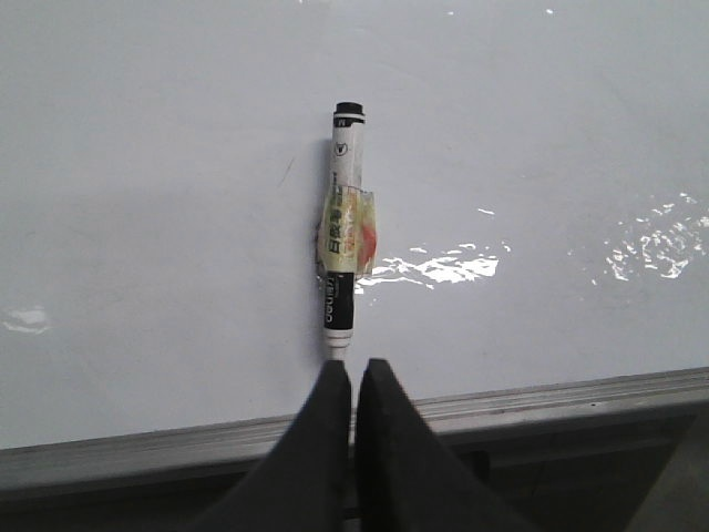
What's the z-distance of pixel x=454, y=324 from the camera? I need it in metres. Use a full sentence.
The range from the camera to pixel x=454, y=324 is 0.29 meters.
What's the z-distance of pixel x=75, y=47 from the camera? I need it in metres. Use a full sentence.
The range from the camera to pixel x=75, y=47 is 0.27 meters.
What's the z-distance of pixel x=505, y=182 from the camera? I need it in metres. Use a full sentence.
The range from the camera to pixel x=505, y=182 is 0.29 meters.
